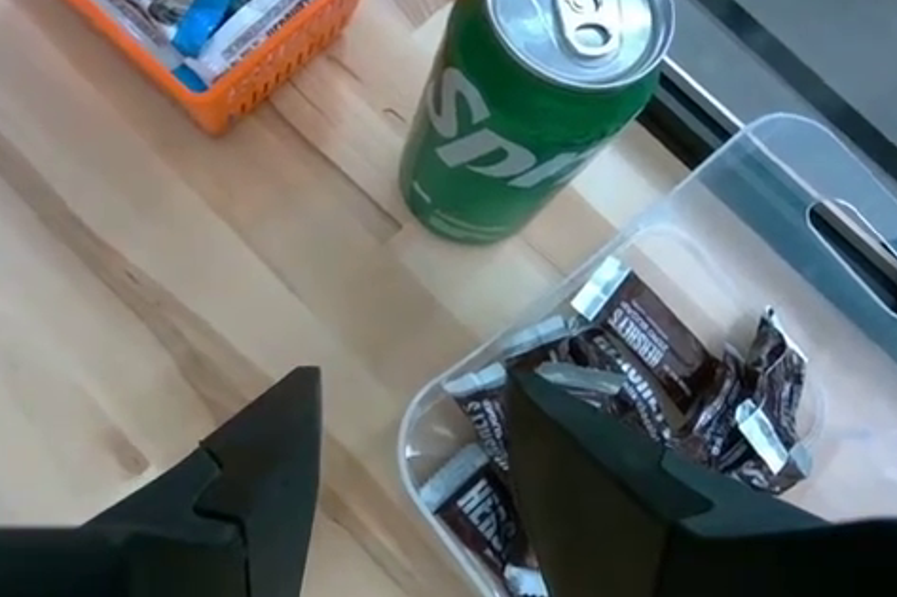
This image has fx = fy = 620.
<question>How far must you still advance to be level with the orange basket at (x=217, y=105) in cm? Digits only.</question>
<answer>14.8</answer>
<question>Gripper needs to go left or right to reach the orange basket?</question>
<answer>left</answer>
<question>Which way, up or down in the wrist camera picture, should the jaws move so they point straight at the orange basket?</question>
<answer>up</answer>
